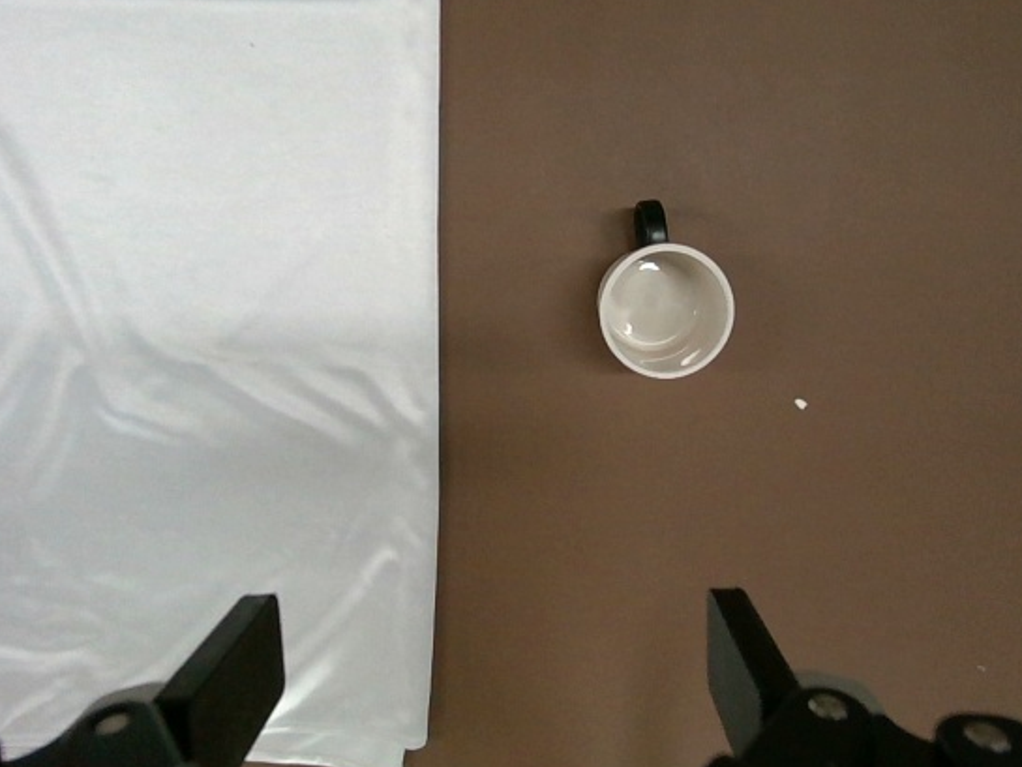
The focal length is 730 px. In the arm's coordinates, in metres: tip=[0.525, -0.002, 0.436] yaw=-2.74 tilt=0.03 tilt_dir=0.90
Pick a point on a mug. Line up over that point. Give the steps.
Mug: at (666, 306)
Spot straight below the gripper: (541, 341)
Error right in the image ≈ 0.102 m
Error up in the image ≈ 0.028 m
Image right, in the arm's axes = (cos(yaw), sin(yaw)) = (cos(-2.74), sin(-2.74)) = (-0.920, -0.391)
Image up, in the arm's axes = (-sin(yaw), cos(yaw)) = (0.391, -0.920)
Move = error right × image right + error up × image up = 0.102 × (-0.920, -0.391) + 0.028 × (0.391, -0.920) = (-0.083, -0.066) m
Target = tip + move = (0.525, -0.002) + (-0.083, -0.066) = (0.442, -0.068) m
Length of the move = √((-0.083)² + (-0.066)²) = 0.106 m
Lined up to begin with (within 0.02 m)? 0.106 ≥ 0.02, so no
